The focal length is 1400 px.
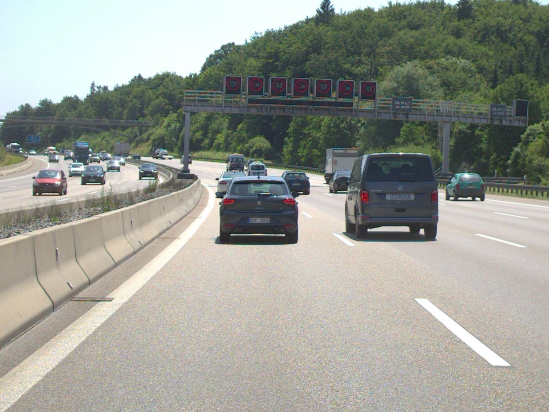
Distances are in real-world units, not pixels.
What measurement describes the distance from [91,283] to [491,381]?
27.8ft

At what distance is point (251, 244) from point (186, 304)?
493 inches

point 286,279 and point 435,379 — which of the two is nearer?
point 435,379

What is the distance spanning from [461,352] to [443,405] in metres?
2.71

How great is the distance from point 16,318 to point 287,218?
625 inches

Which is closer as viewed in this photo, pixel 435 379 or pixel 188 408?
pixel 188 408

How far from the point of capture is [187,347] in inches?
473

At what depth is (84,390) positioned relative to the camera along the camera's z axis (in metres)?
9.82

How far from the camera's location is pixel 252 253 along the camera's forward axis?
25.4 metres

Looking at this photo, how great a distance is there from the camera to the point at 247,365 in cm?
1104

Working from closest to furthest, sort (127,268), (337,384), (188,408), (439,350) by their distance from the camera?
1. (188,408)
2. (337,384)
3. (439,350)
4. (127,268)

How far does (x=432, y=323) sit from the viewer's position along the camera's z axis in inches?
553

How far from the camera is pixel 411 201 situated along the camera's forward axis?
30321 millimetres

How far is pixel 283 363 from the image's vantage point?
1121 centimetres

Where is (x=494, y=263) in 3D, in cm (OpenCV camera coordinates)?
(367, 95, 2340)

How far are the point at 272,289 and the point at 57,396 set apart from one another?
8.67m

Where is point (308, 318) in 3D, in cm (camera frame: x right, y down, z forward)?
(36, 116, 1454)

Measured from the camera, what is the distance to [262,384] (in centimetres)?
1011

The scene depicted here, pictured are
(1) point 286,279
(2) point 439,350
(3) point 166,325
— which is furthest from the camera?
(1) point 286,279

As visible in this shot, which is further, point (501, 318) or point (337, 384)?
point (501, 318)

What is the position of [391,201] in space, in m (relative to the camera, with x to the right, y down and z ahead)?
(2.52, -0.09, 30.32)

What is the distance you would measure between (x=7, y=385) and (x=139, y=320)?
14.0 feet

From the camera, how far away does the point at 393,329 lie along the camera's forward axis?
44.5ft
